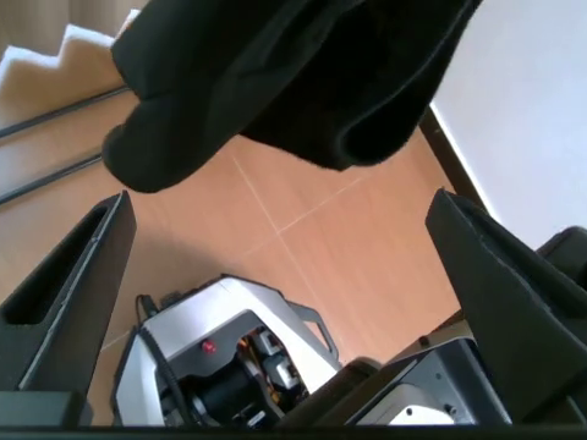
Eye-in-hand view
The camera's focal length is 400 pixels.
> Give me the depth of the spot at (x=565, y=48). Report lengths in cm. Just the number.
124.1
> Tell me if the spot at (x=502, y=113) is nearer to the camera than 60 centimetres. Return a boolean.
false
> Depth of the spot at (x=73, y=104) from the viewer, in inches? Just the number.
43.0
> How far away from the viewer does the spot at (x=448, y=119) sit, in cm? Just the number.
162.2
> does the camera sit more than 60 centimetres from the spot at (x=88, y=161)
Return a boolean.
true
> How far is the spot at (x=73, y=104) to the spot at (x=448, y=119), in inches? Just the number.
52.9
